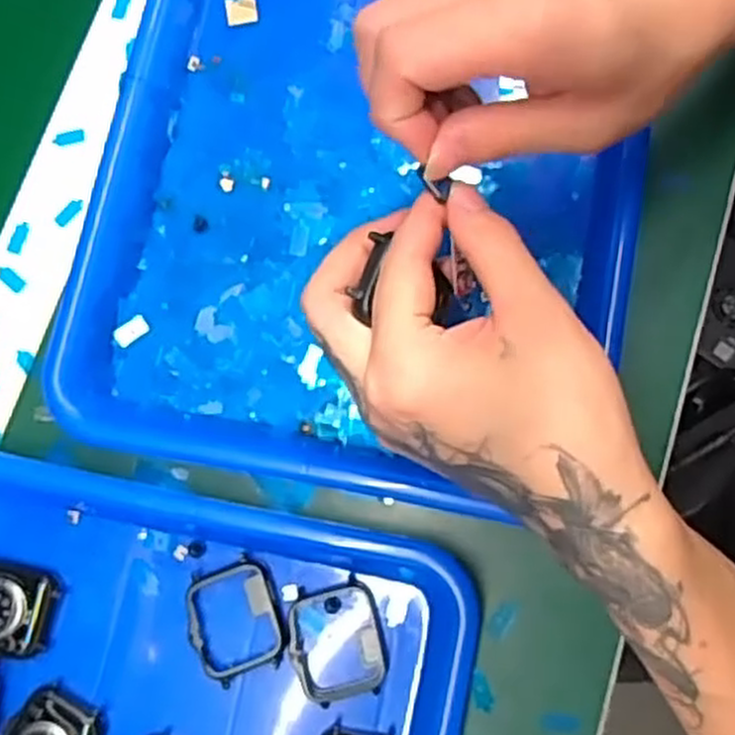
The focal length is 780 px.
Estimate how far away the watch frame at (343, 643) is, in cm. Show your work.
Opposite edges: (322, 589), (351, 698)
Real size ~ 4.9 cm
Apparent size = sqrt((351 - 322)**2 + (698 - 589)**2) = 113 px
Distance = focal length * real size / apparent size = 780 * 4.9 / 113 = 33.8 cm
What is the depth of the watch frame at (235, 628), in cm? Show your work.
Opposite edges: (211, 571), (253, 670)
Real size ~ 4.7 cm
Apparent size = sqrt((253 - 211)**2 + (670 - 571)**2) = 108 px
Distance = focal length * real size / apparent size = 780 * 4.7 / 108 = 33.9 cm
